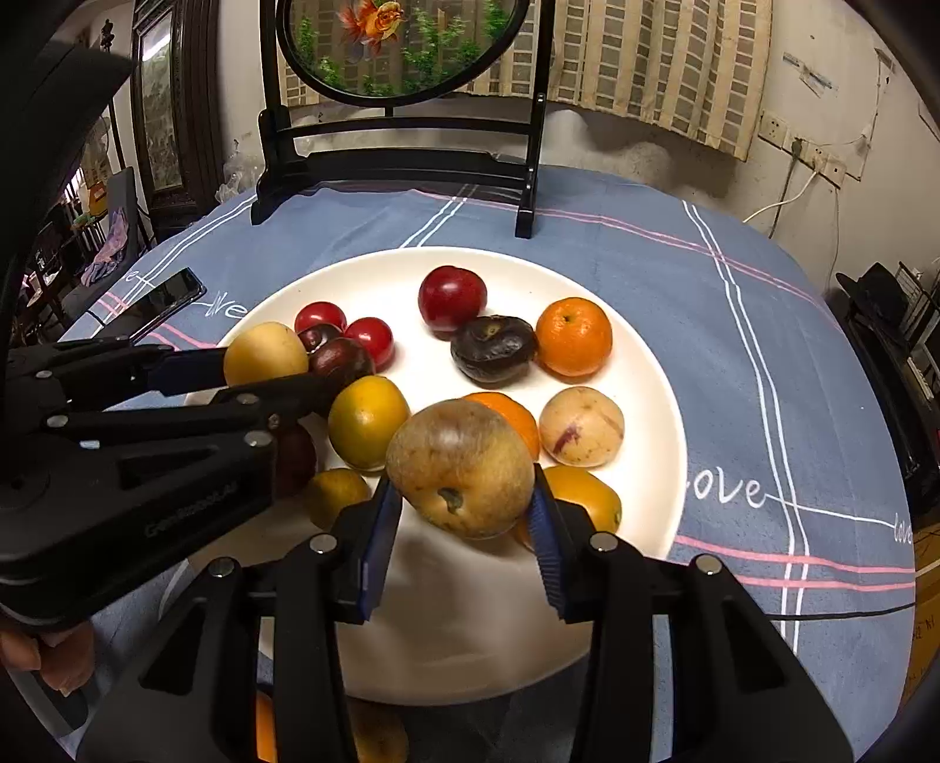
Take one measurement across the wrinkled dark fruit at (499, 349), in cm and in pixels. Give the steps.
Physical size ≈ 4.5 cm
Edges: (450, 349), (536, 349)
Size in the image = 536 - 450 = 86 px
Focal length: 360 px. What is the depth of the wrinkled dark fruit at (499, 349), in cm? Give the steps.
Distance from the camera = focal length * physical size / size in the image = 360 * 4.5 / 86 = 18.8 cm
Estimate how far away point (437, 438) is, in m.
0.09
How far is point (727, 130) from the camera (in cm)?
51.8
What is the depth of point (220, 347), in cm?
13.4
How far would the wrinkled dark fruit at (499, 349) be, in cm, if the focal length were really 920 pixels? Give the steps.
Distance from the camera = focal length * physical size / size in the image = 920 * 4.5 / 86 = 48.1 cm
